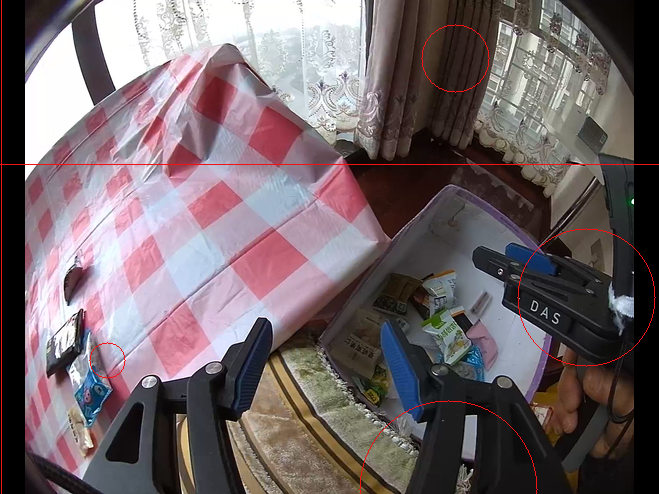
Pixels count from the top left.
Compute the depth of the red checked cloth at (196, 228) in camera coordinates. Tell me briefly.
Looks like 22.9 cm.
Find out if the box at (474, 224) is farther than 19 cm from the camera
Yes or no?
Yes.
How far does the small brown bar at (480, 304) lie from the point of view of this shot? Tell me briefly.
32.6 cm, roughly.
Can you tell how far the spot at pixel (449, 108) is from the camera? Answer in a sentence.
It's roughly 106.5 cm from the lens.
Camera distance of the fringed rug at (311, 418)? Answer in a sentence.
I'd say 12.4 cm.
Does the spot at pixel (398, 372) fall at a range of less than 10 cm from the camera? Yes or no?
Yes.
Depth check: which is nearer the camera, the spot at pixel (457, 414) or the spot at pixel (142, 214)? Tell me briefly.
Going with the spot at pixel (457, 414).
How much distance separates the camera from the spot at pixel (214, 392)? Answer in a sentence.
Its depth is about 6.2 cm.
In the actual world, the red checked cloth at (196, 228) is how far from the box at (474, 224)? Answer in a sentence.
They're about 39.6 cm apart.
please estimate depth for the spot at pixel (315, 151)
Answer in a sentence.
That's 23.4 cm.
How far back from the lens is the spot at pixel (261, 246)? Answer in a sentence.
The depth is 21.6 cm.
